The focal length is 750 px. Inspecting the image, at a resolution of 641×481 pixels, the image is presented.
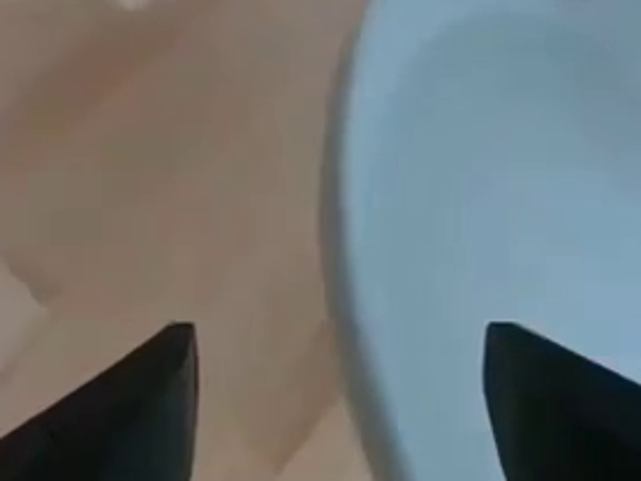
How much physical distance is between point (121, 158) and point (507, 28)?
0.112m

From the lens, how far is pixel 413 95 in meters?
0.161

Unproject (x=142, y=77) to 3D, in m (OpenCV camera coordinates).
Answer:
(-0.054, -0.049, 0.221)

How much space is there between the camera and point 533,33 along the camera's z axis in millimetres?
196

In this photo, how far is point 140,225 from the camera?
216 mm

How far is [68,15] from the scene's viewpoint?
0.680ft

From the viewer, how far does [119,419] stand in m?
0.072

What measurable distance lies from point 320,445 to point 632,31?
0.526 ft

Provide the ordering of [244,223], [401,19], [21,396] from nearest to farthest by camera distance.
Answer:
[401,19] < [21,396] < [244,223]

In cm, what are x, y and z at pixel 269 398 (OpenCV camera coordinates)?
(-1.7, 5.1, 24.0)

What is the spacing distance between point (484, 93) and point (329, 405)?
0.404 feet

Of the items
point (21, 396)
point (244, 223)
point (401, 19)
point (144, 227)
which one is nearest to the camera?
point (401, 19)

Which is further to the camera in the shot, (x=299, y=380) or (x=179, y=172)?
(x=299, y=380)

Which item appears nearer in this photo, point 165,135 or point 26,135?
point 26,135

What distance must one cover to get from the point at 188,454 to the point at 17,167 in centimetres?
12.6

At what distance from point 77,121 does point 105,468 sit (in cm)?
16.0

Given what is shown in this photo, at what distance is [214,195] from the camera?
234 mm

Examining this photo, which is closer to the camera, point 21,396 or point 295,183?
point 21,396

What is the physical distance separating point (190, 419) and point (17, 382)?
11.2 centimetres

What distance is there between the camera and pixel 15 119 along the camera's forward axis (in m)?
0.195

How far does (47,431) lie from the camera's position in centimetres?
6.9

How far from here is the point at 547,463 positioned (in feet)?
0.294

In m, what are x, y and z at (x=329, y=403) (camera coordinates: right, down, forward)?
(0.003, 0.055, 0.256)
